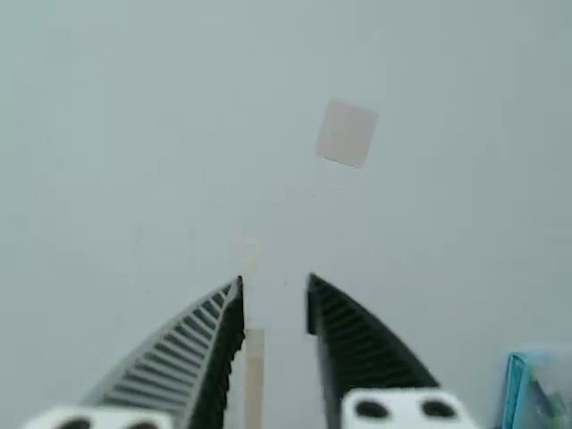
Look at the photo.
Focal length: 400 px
Question: How far away from the viewer does the point at 351,269 sit, in cm?
Answer: 44.3

Question: Kindly provide the distance between the point at 310,148 and the point at 219,206. Report lengths in cm.
Answer: 10.7

Question: nearer the camera? the point at 101,131 or the point at 474,114
Answer: point at 101,131

Question: depth from camera for the point at 219,206
Report lengths in cm.
Answer: 39.7

Question: Taking 50 cm as the threshold, is the point at 52,174 beyond it from the camera?
Answer: no

Question: From this vantage point, how far off is the point at 21,393, in cm?
Answer: 40.7

